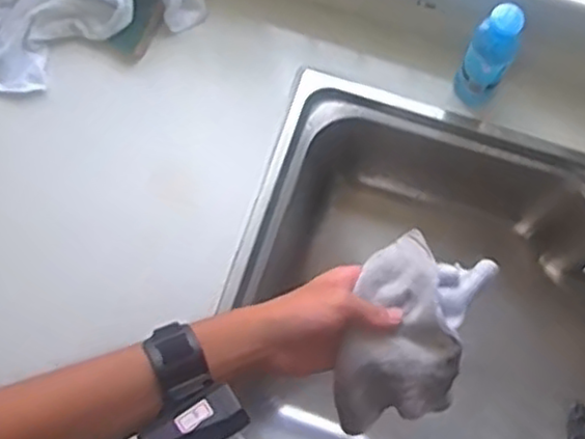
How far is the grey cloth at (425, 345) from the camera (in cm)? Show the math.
Endpoints: (421, 231), (347, 434)
True size: about 17.5 cm
Apparent size = sqrt((421 - 347)^2 + (434 - 231)^2) = 216 px
Focal length: about 720 px
Depth = focal length * true size / apparent size = 720 * 17.5 / 216 = 58.3 cm
